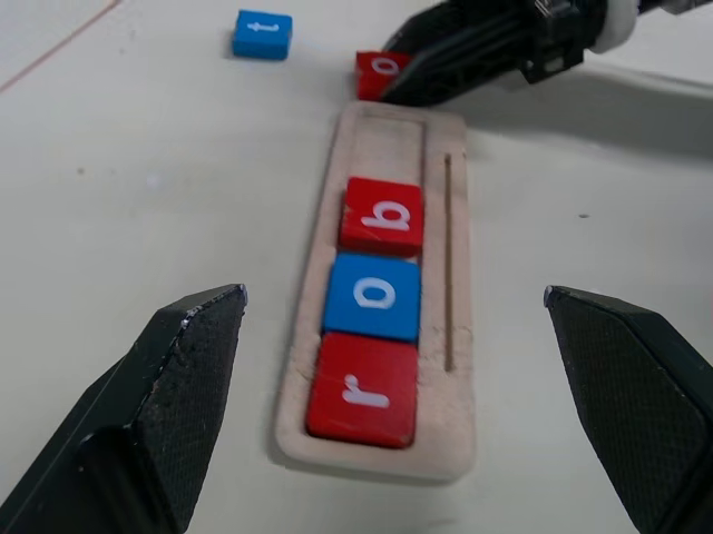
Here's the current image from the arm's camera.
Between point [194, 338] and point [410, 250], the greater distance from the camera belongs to point [410, 250].
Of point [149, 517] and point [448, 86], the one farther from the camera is point [448, 86].
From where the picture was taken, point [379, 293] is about 0.152 metres away.
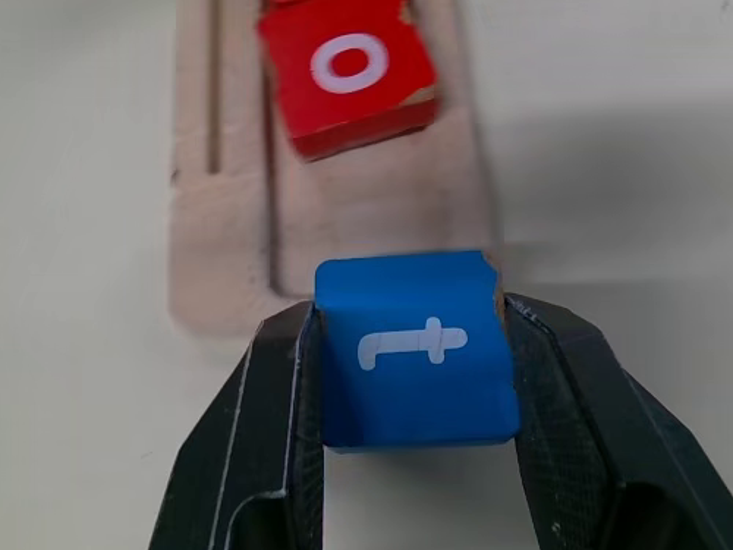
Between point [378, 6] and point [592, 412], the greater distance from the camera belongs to point [378, 6].
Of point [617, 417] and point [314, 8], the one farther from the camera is point [314, 8].
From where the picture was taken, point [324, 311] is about 0.092 metres away.
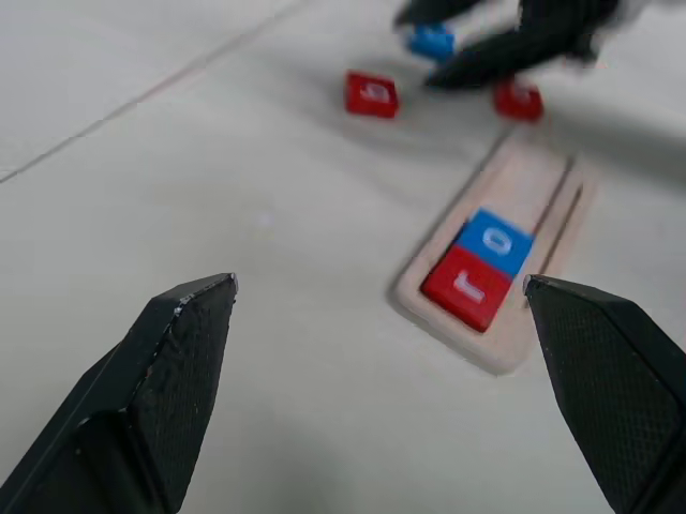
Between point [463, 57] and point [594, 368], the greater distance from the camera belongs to point [463, 57].
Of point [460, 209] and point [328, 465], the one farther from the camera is point [460, 209].
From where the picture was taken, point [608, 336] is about 0.071 metres away.
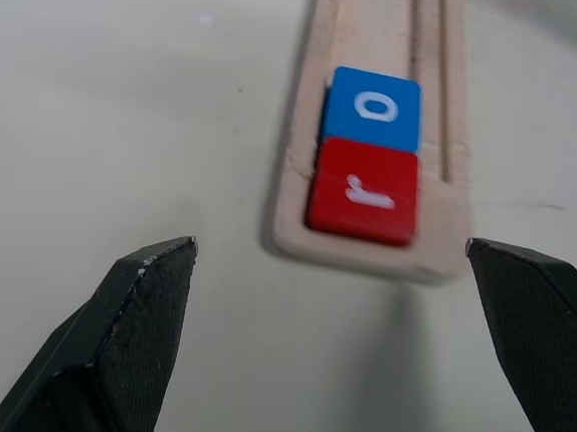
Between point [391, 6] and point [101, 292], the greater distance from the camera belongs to point [391, 6].
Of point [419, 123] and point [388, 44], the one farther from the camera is point [388, 44].
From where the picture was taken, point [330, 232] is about 0.111 metres away.
